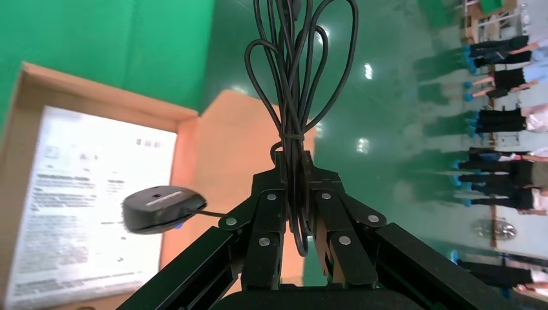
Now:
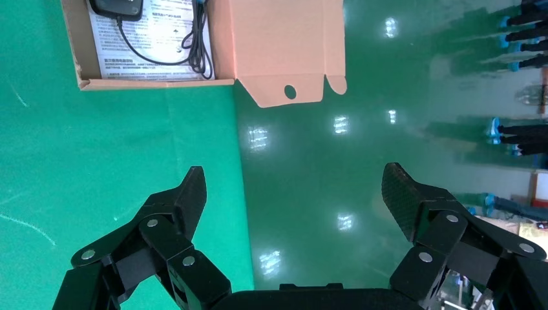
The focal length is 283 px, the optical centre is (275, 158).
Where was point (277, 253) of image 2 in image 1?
out of view
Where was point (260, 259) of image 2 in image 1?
out of view
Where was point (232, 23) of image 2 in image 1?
[185, 240]
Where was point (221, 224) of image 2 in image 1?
out of view
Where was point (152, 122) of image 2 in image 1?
out of view
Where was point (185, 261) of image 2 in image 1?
on the gripper
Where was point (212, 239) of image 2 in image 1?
out of view
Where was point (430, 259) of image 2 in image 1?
on the gripper
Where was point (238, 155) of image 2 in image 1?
out of view
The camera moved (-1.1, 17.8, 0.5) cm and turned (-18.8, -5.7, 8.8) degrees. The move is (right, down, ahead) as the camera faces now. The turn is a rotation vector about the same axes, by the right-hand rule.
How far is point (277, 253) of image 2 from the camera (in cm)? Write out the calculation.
Match in image 1: out of view, so can't triangulate
Estimated depth ≈ 56.0 cm
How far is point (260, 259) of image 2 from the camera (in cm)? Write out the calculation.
Match in image 1: out of view, so can't triangulate
Estimated depth ≈ 53.2 cm
